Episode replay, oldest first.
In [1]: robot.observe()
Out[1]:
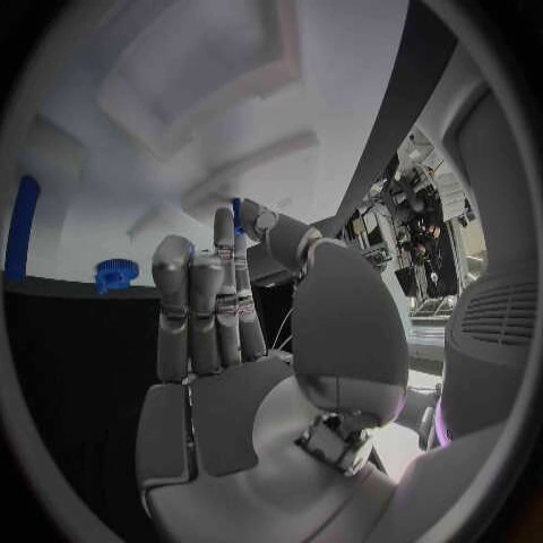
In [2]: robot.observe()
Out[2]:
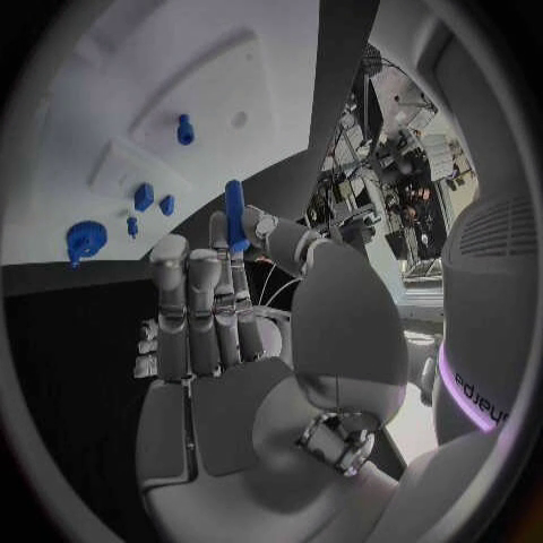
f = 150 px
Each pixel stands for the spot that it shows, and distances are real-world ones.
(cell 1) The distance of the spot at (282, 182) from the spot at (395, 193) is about two hundred seventy-nine centimetres.
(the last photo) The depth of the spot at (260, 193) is twenty-nine centimetres.
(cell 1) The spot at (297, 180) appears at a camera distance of twelve centimetres.
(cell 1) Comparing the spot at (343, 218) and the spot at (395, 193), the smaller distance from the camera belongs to the spot at (343, 218).
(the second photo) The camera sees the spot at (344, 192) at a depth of one hundred eighteen centimetres.
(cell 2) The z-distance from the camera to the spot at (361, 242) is one hundred fifteen centimetres.
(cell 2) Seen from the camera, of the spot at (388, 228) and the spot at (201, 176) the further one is the spot at (388, 228).
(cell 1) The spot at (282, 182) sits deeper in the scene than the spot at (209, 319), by four centimetres.
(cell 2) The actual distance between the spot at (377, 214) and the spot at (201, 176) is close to one hundred forty-two centimetres.
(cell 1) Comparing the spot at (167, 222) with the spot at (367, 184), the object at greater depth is the spot at (367, 184).
